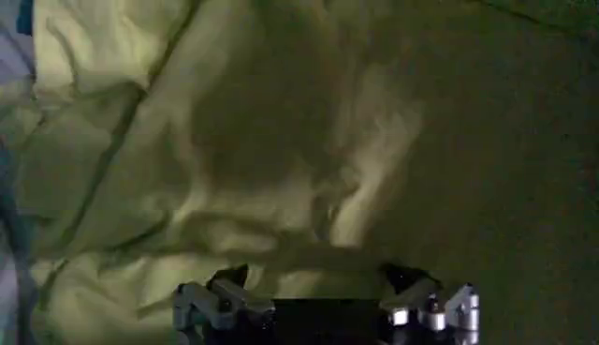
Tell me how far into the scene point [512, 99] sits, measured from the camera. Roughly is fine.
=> Roughly 174 millimeters.
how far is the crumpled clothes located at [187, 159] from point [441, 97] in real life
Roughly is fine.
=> Roughly 154 millimeters.
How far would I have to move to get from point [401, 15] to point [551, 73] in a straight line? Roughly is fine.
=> Roughly 90 millimeters.
